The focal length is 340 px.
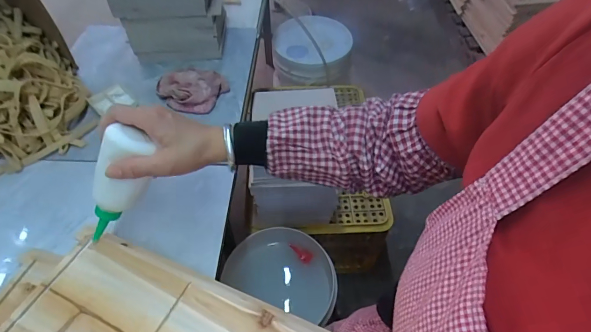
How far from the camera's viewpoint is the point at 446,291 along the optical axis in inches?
8.45

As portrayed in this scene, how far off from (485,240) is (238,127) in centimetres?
29.1

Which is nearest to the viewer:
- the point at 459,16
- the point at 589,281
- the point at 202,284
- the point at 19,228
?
the point at 589,281

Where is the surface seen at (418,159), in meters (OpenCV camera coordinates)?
(0.124, -0.006, 0.344)

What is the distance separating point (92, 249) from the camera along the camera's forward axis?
43.0 cm

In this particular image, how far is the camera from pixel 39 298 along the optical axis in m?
0.39

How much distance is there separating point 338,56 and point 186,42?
68.3cm

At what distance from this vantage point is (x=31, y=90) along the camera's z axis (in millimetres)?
559

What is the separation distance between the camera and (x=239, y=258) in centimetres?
83.4

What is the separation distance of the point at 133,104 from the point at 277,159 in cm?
39.0

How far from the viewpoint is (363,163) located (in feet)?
1.27

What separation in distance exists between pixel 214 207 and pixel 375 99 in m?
0.28

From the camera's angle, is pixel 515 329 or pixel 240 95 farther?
pixel 240 95

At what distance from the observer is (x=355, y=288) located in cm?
113.5

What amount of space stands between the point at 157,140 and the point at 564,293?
1.193ft

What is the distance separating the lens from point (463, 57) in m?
1.58

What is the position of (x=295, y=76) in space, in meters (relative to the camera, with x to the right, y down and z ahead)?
(-0.001, -0.339, 1.299)

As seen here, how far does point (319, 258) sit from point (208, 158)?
0.51 metres

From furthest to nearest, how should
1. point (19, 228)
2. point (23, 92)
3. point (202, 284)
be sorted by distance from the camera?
point (23, 92) → point (19, 228) → point (202, 284)

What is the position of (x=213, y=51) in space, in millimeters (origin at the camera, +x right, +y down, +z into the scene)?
(-171, -238, 711)

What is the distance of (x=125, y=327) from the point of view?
1.227 ft

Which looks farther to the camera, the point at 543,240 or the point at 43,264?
the point at 43,264

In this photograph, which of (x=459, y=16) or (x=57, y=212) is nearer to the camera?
(x=57, y=212)
